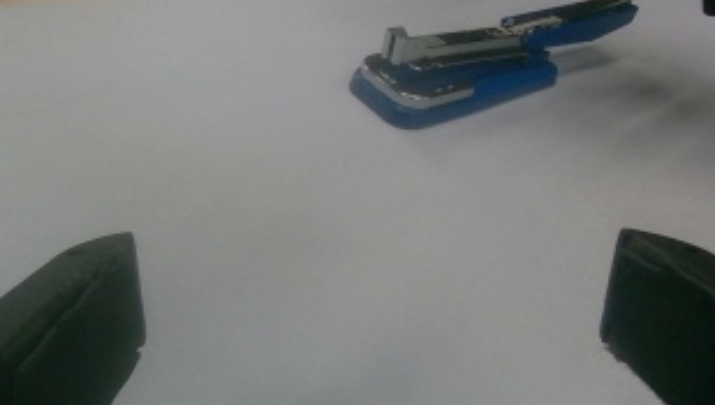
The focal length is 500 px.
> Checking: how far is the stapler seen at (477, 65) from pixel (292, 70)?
10.8 centimeters.
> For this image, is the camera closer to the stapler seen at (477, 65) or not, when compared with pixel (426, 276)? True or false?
False.
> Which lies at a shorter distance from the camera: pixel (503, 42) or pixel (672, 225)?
Pixel (672, 225).
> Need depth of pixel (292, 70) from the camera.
30.2 centimeters.
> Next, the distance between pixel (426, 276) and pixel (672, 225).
12.9 centimeters.
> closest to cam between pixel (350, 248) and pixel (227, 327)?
Pixel (227, 327).
